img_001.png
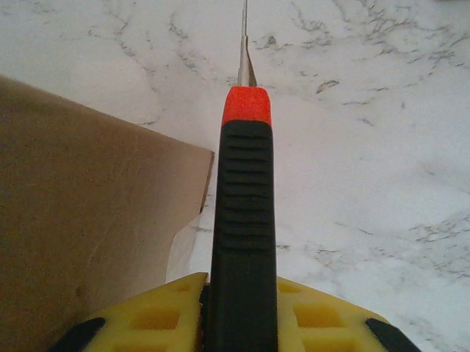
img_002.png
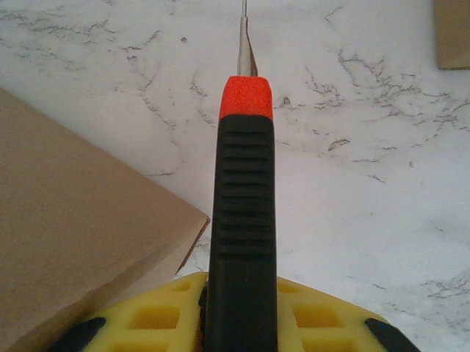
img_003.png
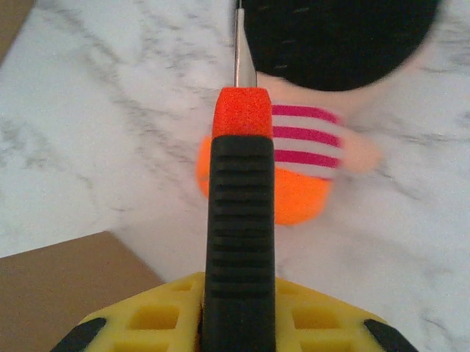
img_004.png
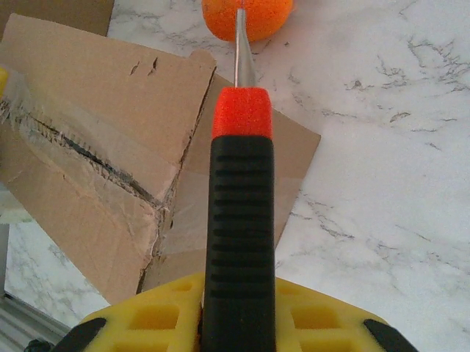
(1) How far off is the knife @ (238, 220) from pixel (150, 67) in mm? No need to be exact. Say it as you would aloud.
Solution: One hundred fourteen millimetres
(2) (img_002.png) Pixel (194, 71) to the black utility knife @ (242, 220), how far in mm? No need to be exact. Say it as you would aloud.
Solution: One hundred sixty-two millimetres
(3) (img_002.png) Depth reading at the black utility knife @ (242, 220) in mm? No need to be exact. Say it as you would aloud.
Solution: Sixty-five millimetres
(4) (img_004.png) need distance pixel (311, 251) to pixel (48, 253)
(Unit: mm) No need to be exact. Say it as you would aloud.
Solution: Four hundred sixty-eight millimetres
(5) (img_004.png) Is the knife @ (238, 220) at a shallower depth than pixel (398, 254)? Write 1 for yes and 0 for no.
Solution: 1
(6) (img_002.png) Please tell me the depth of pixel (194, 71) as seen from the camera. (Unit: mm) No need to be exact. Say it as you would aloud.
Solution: Two hundred one millimetres
